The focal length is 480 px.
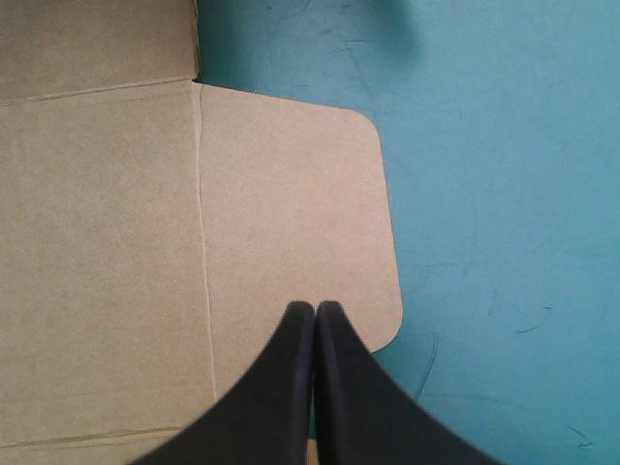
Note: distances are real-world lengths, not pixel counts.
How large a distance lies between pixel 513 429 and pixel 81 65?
29.4 cm

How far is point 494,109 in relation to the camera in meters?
0.257

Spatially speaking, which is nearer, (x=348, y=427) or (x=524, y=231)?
(x=348, y=427)

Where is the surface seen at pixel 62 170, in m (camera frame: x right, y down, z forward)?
(-0.132, -0.021, 0.259)

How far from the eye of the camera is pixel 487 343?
0.780 feet

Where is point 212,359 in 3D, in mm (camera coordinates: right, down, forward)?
(-47, 73, 235)

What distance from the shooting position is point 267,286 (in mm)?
242

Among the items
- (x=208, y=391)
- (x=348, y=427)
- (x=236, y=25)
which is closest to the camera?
(x=348, y=427)

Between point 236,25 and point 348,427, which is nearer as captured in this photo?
point 348,427

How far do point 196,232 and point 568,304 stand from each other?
0.190m

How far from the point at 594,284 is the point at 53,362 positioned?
0.890 feet

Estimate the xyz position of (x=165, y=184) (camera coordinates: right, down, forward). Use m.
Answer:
(-0.076, -0.014, 0.255)

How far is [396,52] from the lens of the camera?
0.265 m

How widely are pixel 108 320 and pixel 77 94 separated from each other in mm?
125

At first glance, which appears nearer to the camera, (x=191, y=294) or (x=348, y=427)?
(x=348, y=427)

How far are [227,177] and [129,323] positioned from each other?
88 millimetres

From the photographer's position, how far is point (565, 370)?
0.234m

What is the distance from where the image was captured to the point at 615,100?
10.01 inches

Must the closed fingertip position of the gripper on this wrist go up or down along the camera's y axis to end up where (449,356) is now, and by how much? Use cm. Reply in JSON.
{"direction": "down", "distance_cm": 4.0}

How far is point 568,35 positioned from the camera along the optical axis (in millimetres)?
261

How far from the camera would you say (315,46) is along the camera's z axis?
268 mm

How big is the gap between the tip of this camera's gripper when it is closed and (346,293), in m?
0.119

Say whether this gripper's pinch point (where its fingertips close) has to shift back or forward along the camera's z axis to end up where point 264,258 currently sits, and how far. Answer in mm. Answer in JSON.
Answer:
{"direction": "forward", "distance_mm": 122}

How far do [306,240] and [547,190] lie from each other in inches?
5.00

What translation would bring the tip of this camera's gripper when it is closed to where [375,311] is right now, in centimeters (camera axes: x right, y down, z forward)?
(3.2, 1.8, 11.7)

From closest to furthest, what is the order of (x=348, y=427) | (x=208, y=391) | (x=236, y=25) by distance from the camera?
(x=348, y=427) < (x=208, y=391) < (x=236, y=25)

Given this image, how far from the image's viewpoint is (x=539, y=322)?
0.238 m
